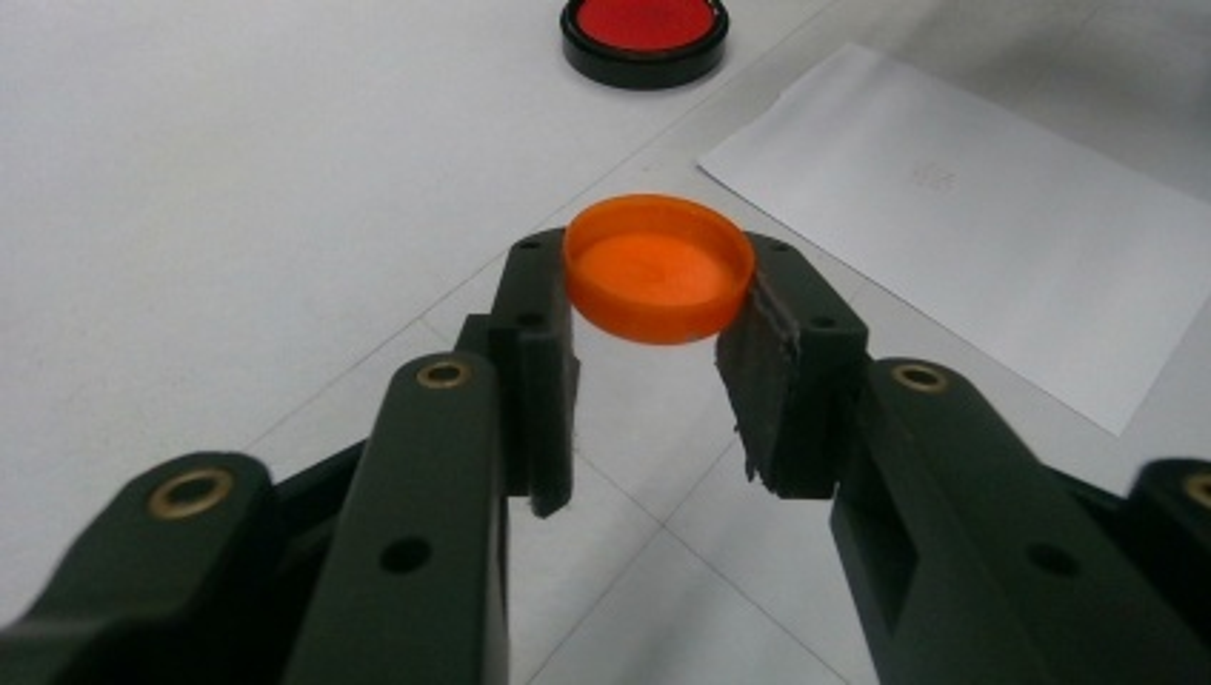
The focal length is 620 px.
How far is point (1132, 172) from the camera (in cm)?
21.7
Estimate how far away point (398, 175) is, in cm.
21.7
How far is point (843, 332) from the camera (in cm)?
8.1
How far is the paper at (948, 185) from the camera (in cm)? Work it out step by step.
Actual span: about 15.0 cm
Opposite edges: (792, 87), (1180, 332)
Span in pixels = sqrt((1180 - 792)^2 + (332 - 87)^2) = 459 px
Depth = focal length * actual span / span in pixels = 620 * 15.0 / 459 = 20.3 cm
